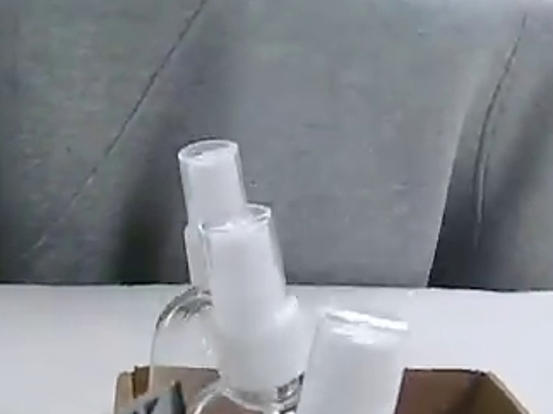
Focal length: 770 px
Operator: Guess how far point 144,343 is from the lens.
1) 0.24 m 2) 1.24 m 3) 0.72 m 4) 0.41 m
Robot: 4
Operator: Which is nearer in depth, point 350,361 or point 77,91?
1) point 350,361 2) point 77,91
Robot: 1
Operator: How do point 16,156 and point 514,106 compare, which is closer to the camera?
1) point 514,106 2) point 16,156
Robot: 2
Operator: Camera-to-point 403,218 range?
1) 0.51 m 2) 0.89 m
Robot: 1
